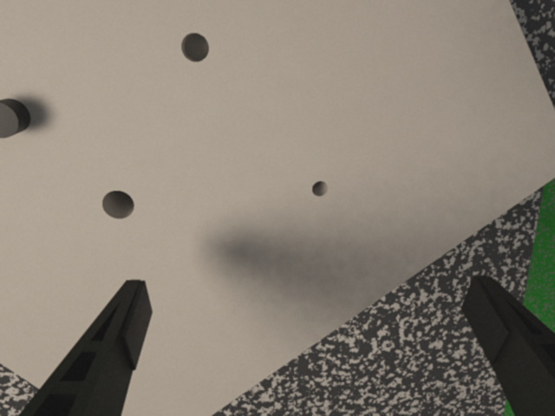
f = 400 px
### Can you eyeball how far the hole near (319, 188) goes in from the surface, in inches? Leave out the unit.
0.4

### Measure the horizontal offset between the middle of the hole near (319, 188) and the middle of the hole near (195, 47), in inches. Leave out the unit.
2.4

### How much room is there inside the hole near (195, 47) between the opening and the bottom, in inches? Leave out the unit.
0.4

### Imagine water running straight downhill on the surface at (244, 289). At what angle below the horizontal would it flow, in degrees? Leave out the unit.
0

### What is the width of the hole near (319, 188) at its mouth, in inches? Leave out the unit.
0.2

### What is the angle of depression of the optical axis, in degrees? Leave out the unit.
67

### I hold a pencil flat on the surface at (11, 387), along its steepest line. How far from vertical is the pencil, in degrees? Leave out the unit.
90

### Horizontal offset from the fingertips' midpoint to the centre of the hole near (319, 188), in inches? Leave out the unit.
0.9

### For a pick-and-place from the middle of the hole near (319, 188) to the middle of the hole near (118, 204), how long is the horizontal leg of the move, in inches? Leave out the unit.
2.7

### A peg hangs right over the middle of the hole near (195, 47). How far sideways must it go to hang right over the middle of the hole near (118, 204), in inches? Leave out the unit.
2.2

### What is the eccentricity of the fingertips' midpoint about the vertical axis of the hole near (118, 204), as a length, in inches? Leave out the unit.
2.4

